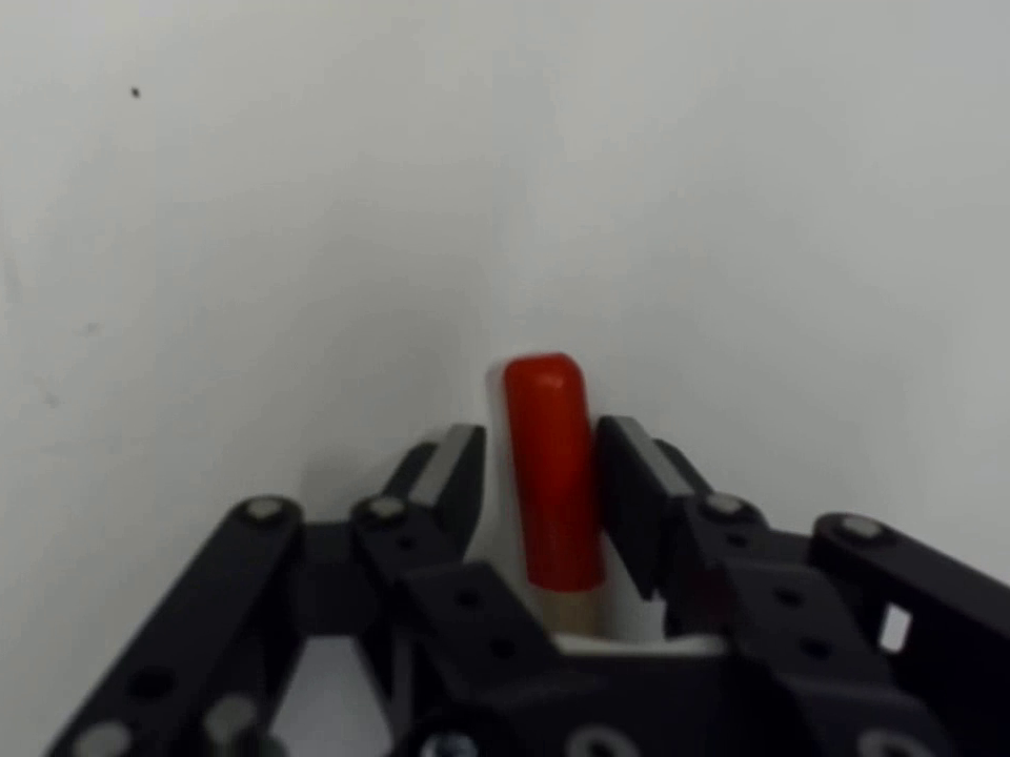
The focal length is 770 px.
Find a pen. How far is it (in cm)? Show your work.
Pixel: (558, 489)
Opposite edges: (514, 502), (597, 491)
Apparent size = sqrt((597 - 514)^2 + (502 - 491)^2) = 84 px
Physical size ≈ 1.7 cm
Depth = focal length * physical size / apparent size = 770 * 1.7 / 84 = 15.6 cm
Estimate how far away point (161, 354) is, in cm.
15.4
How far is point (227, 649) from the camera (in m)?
0.093
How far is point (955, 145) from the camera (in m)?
0.176
